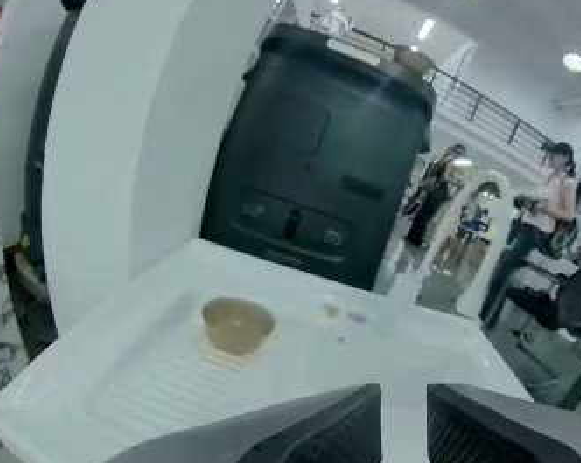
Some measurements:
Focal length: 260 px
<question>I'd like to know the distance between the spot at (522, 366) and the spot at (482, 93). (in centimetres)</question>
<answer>Roughly 545.5 cm.</answer>
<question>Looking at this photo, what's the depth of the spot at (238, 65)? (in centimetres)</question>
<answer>I'd estimate 51.9 cm.</answer>
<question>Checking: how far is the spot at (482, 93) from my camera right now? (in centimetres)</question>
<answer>Somewhere near 424.5 cm.</answer>
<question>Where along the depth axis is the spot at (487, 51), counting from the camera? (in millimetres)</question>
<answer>About 3942 mm.</answer>
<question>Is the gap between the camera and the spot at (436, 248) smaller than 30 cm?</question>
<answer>No</answer>
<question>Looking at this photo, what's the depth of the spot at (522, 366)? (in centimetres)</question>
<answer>Looks like 121.9 cm.</answer>
